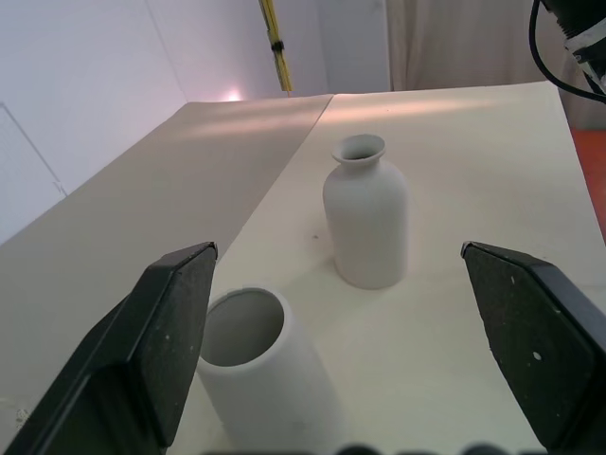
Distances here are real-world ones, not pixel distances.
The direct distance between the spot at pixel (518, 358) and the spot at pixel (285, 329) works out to 12 cm.
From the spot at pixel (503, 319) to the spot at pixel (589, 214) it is 39 cm.
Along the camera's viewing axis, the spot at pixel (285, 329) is 19 cm out.
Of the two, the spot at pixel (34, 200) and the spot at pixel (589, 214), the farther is the spot at pixel (34, 200).
